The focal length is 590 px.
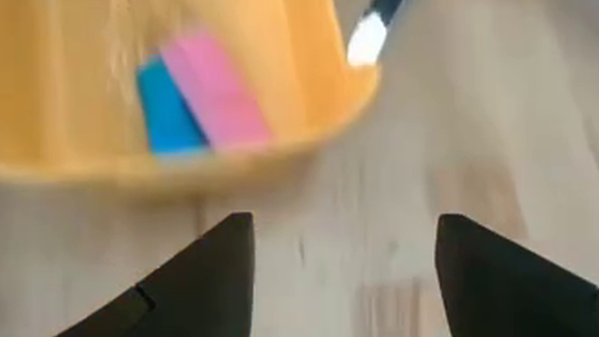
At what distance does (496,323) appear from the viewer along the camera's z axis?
0.083 metres

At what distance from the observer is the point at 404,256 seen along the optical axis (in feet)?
0.844

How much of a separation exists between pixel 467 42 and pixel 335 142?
8.8cm

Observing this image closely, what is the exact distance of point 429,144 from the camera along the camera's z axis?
0.900 feet

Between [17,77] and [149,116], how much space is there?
0.177ft

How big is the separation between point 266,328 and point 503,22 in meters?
0.192

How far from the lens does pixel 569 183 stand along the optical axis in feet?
0.905

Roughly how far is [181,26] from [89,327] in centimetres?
22.7

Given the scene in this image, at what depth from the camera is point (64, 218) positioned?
0.246 metres

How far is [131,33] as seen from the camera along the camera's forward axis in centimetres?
27.0

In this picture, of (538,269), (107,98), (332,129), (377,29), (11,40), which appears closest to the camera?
(538,269)

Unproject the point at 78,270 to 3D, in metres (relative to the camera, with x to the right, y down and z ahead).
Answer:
(-0.090, 0.041, 0.240)

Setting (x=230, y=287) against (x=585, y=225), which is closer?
(x=230, y=287)

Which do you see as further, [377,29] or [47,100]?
[377,29]

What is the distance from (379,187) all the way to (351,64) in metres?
0.071

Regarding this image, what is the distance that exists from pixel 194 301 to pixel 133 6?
0.232 meters

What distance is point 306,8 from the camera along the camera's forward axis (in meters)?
0.264

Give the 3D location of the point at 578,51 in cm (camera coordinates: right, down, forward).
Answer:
(14.3, -6.0, 29.8)

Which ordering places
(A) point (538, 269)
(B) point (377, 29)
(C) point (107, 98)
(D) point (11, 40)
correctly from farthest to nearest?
(B) point (377, 29)
(C) point (107, 98)
(D) point (11, 40)
(A) point (538, 269)

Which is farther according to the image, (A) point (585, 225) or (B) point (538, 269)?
(A) point (585, 225)

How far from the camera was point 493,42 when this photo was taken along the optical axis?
29.4 centimetres

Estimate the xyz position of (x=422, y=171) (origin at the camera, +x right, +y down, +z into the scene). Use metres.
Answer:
(0.056, 0.001, 0.270)

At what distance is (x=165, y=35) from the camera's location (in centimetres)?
27.1
